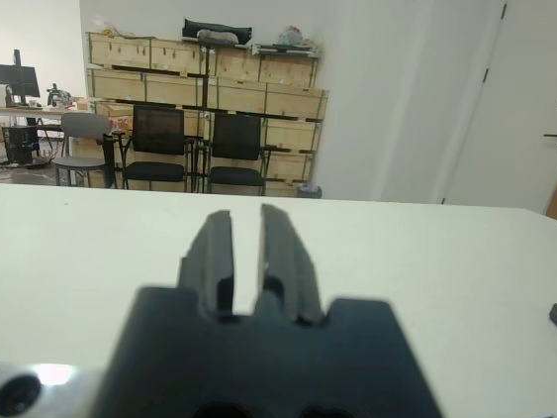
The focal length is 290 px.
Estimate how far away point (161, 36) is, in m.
2.505
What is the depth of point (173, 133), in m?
2.265
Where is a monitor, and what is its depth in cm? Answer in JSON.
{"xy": [1, 73], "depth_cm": 298.6}
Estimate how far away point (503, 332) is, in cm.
29.0
